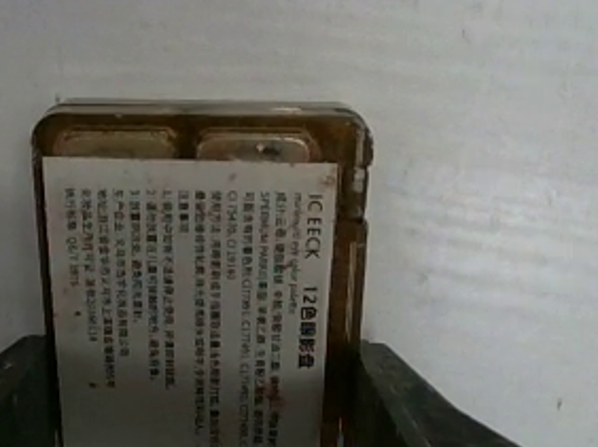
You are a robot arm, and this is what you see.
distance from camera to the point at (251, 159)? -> About 122 mm.
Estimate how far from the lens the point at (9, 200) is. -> About 138 mm.
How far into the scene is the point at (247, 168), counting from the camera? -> About 121 mm.
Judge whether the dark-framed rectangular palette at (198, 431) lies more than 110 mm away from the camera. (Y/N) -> Y.
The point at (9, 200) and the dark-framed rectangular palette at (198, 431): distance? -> About 50 mm.
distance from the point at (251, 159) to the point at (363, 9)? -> About 32 mm.
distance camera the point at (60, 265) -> About 126 mm.
